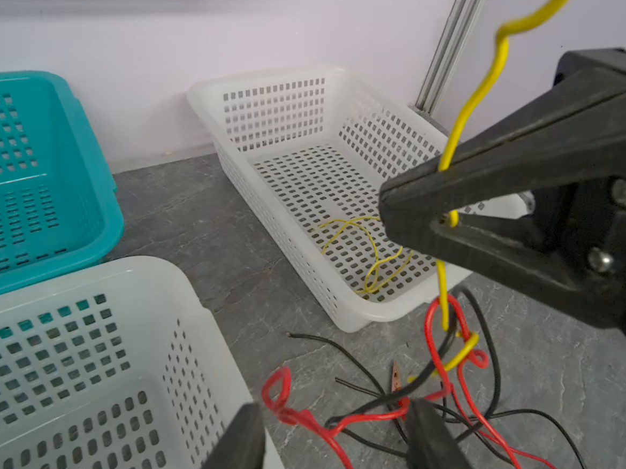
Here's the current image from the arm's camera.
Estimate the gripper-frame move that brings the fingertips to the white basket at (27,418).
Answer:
21.2 cm to the left, 14.6 cm down, 11.1 cm forward
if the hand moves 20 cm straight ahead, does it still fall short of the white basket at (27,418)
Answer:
nope
